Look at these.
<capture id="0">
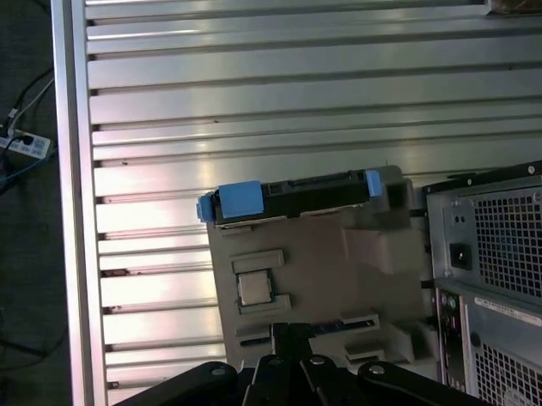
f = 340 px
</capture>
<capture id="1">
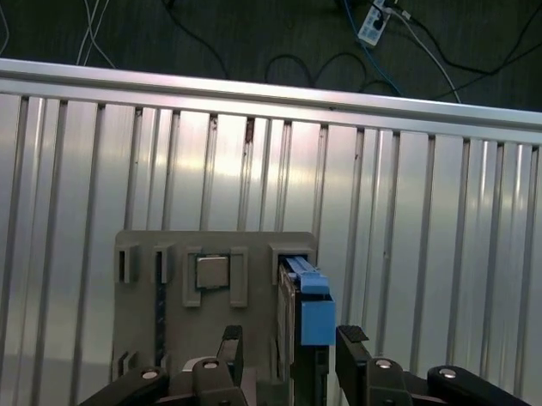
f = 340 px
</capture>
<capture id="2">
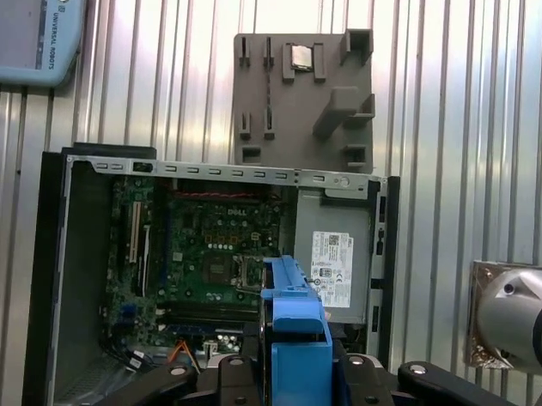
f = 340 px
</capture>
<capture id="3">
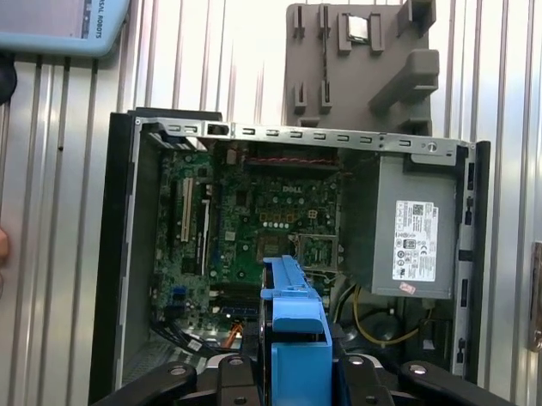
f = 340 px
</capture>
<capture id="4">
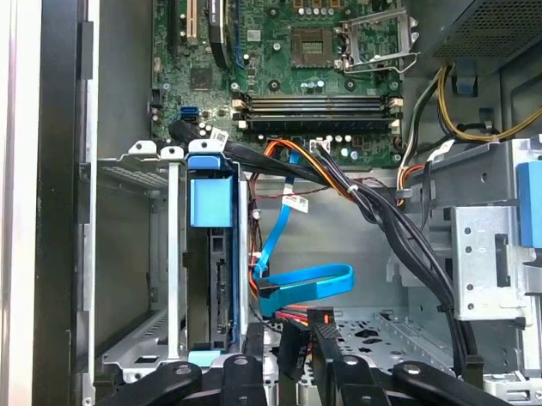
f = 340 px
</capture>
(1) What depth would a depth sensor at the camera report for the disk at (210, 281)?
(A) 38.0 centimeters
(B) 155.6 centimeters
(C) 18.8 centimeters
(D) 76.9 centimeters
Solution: (C) 18.8 centimeters
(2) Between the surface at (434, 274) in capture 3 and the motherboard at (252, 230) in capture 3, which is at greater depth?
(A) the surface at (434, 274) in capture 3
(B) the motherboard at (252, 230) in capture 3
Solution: (B) the motherboard at (252, 230) in capture 3
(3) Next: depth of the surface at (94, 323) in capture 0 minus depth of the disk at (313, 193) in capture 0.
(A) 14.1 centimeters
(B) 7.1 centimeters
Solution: (A) 14.1 centimeters
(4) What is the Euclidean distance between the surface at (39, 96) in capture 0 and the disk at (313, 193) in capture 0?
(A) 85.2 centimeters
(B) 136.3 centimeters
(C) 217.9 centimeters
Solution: (B) 136.3 centimeters
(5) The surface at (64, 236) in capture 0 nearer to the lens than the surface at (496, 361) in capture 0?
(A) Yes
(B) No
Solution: (B) No
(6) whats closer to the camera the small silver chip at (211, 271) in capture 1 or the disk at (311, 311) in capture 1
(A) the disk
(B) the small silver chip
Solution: (A) the disk
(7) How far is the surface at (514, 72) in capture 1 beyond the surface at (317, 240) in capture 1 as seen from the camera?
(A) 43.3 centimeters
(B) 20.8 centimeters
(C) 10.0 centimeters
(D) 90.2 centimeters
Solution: (D) 90.2 centimeters
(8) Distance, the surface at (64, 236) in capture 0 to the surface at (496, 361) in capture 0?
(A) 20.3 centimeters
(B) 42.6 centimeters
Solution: (B) 42.6 centimeters
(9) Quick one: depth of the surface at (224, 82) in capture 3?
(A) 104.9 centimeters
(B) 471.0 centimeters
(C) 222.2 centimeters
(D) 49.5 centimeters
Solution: (D) 49.5 centimeters
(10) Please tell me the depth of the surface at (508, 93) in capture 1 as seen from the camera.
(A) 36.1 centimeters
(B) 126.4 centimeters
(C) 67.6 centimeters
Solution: (B) 126.4 centimeters
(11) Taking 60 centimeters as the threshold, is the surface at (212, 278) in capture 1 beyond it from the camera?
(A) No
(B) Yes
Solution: (A) No
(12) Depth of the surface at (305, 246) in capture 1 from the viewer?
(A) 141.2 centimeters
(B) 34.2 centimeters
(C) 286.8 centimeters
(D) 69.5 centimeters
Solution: (B) 34.2 centimeters
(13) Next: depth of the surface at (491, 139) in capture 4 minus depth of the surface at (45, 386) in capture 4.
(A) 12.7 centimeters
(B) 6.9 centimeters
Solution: (A) 12.7 centimeters
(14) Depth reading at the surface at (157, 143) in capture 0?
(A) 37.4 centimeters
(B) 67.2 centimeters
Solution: (A) 37.4 centimeters
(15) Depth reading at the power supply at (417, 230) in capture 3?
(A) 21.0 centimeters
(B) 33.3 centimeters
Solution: (B) 33.3 centimeters
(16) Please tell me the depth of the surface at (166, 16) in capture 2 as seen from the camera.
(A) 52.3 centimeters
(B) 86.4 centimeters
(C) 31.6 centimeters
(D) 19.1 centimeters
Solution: (A) 52.3 centimeters
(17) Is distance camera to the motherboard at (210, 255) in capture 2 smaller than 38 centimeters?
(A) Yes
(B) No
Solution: (B) No
